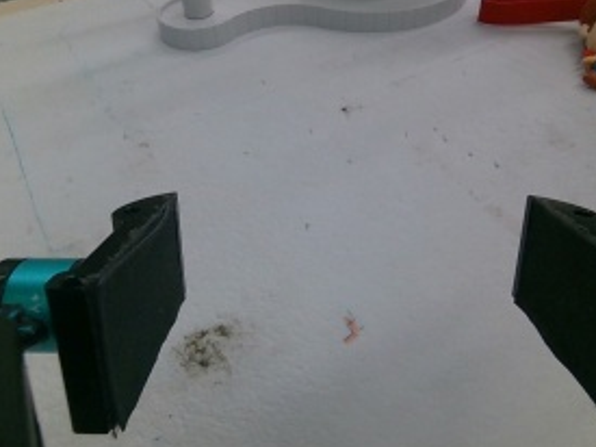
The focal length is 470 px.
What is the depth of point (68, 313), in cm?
6.7
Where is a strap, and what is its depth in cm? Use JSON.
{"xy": [506, 9], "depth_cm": 32.7}
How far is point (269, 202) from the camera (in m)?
0.23
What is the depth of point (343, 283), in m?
0.20
